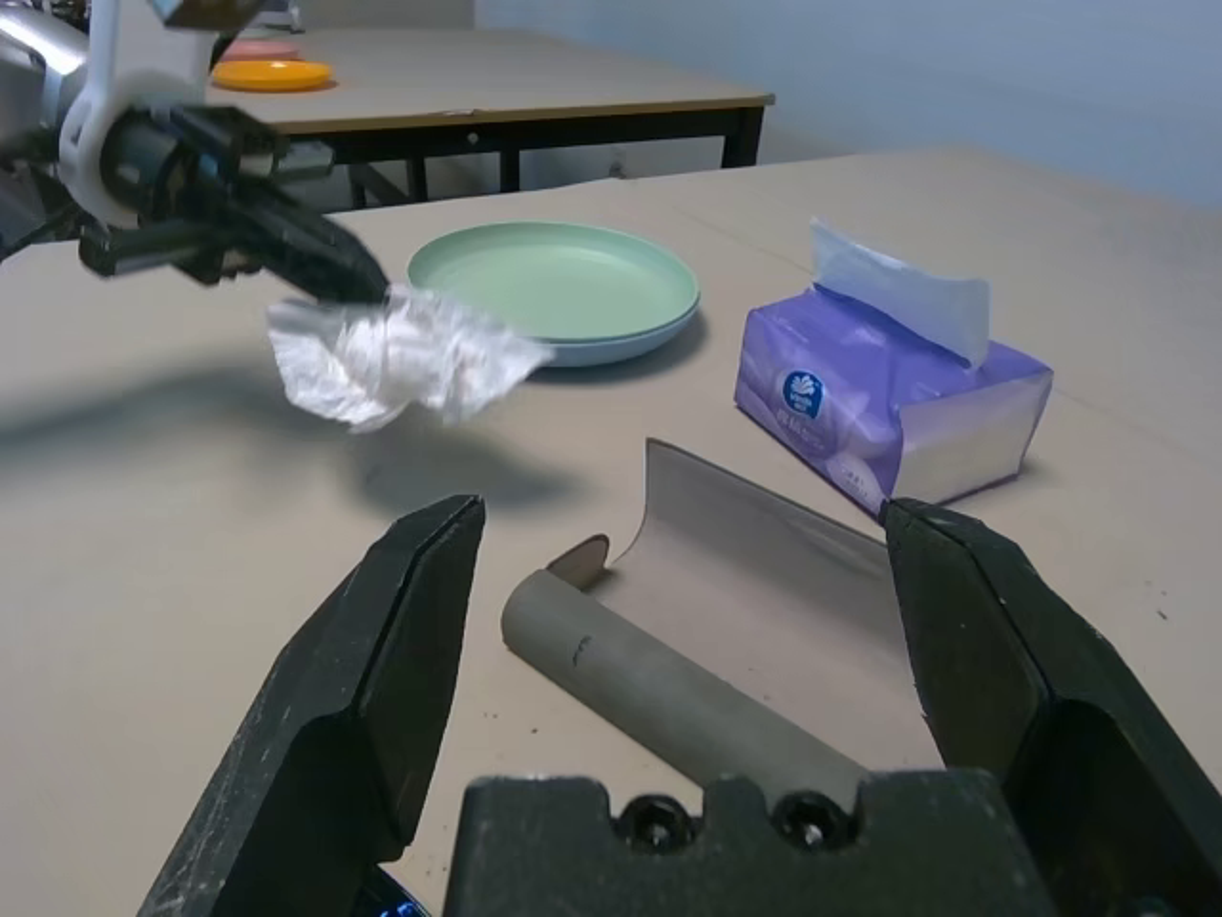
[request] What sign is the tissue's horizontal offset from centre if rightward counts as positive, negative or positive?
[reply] Negative.
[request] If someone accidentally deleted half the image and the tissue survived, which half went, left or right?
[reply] Right.
